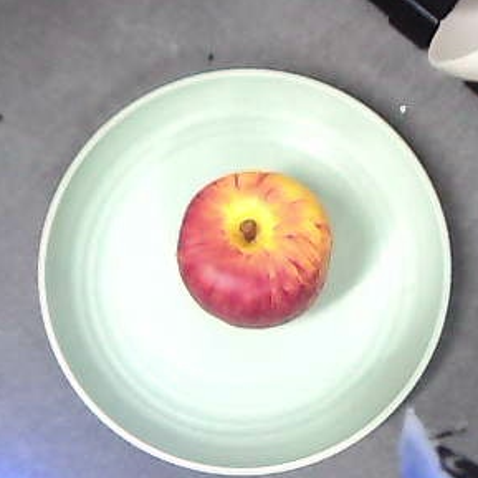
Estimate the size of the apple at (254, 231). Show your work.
Actual span: about 6.9 cm
Edges: (254, 171), (254, 326)
Span in pixels = 326 - 171 = 155 px
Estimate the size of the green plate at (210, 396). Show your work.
Actual span: about 19.9 cm
Edges: (38, 272), (449, 272)
Span in pixels = 449 - 38 = 411 px
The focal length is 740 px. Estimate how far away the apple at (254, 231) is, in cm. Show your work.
Depth = focal length * actual span / span in pixels = 740 * 6.9 / 155 = 32.9 cm
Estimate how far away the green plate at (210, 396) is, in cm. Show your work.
Depth = focal length * actual span / span in pixels = 740 * 19.9 / 411 = 35.8 cm
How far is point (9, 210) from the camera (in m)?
0.41
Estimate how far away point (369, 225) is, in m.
0.38
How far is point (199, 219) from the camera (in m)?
0.33
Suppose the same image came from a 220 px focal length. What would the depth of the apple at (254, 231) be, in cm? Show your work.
Depth = focal length * actual span / span in pixels = 220 * 6.9 / 155 = 9.8 cm
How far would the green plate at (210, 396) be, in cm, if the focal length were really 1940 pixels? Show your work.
Depth = focal length * actual span / span in pixels = 1940 * 19.9 / 411 = 93.9 cm
